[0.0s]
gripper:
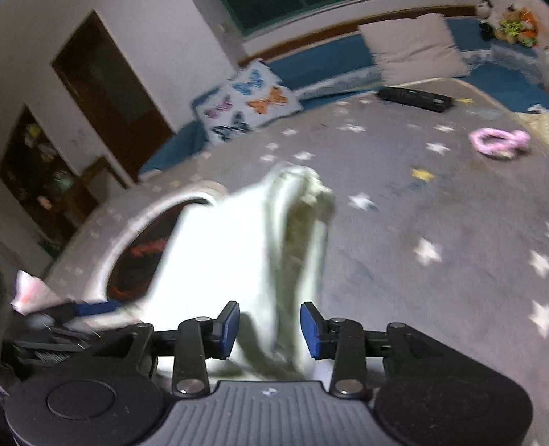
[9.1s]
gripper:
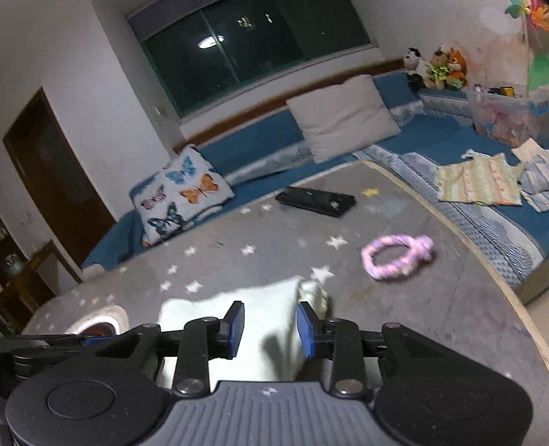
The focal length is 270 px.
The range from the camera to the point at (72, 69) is 149.0 centimeters.
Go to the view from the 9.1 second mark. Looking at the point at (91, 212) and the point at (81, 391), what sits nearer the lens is the point at (81, 391).
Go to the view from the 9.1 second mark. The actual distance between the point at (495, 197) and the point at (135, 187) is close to 220.7 centimeters.
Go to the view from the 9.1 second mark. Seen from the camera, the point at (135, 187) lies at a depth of 191.8 centimeters.
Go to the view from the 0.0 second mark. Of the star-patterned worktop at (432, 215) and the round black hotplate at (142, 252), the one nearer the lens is the star-patterned worktop.
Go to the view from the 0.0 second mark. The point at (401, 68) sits 128.8 centimeters from the camera.
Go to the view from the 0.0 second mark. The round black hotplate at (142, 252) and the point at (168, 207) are 11.4 centimeters apart.
